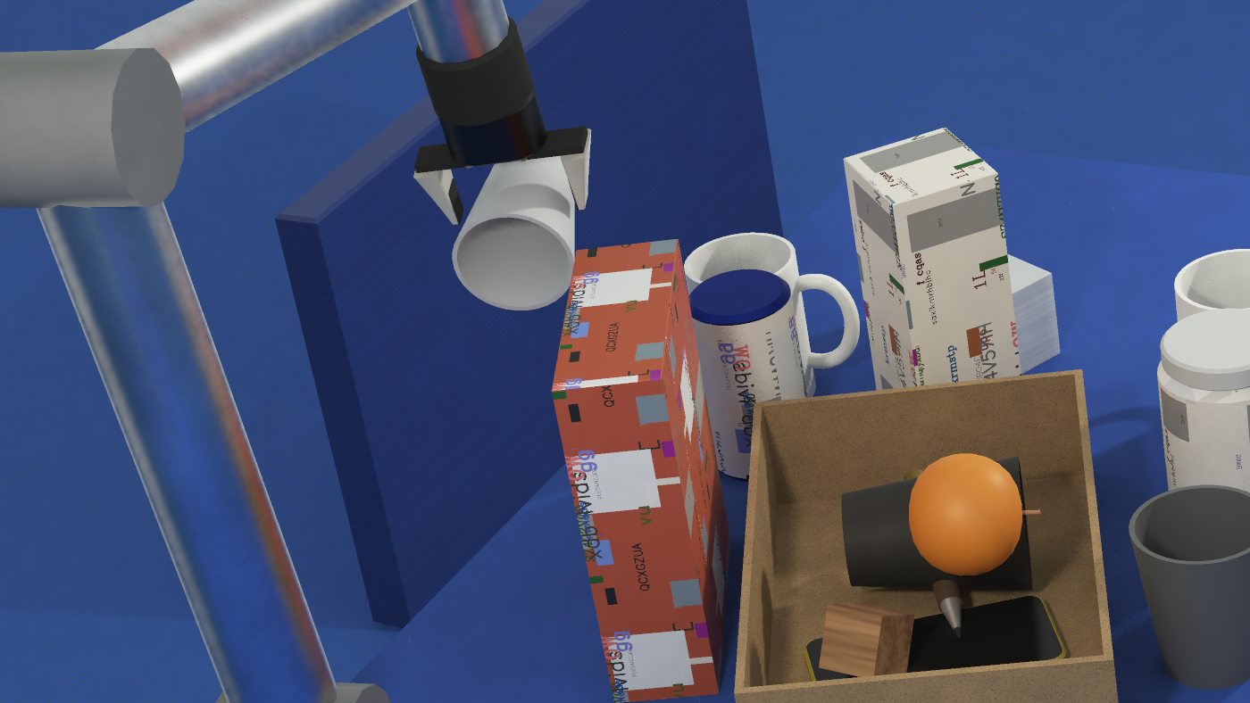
Could you estimate how far the box at pixel (644, 470) is from the camera?
=> Somewhere near 5.7 feet.
Estimate how far from the lens the cup at pixel (517, 245) is.
=> 6.5 feet or so.
need distance the cup at pixel (517, 245) to the box at pixel (644, 470)
=> My estimate is 1.0 feet.
Tell me which of the surface at (19, 600) and the block at pixel (866, 640) is more distant from the lens.
=> I'd go with the surface at (19, 600).
between the surface at (1037, 149) and the surface at (973, 424) which is further from camera
=> That would be the surface at (1037, 149).
How far does the surface at (429, 173) lie from the point of view of this shot?
=> Its depth is about 6.3 feet.
Work out how far the surface at (1029, 657) is from the camera's viewpoint.
=> 5.8 feet from the camera.
Estimate the distance from the camera to the surface at (887, 514).
=> It's roughly 5.9 feet from the lens.
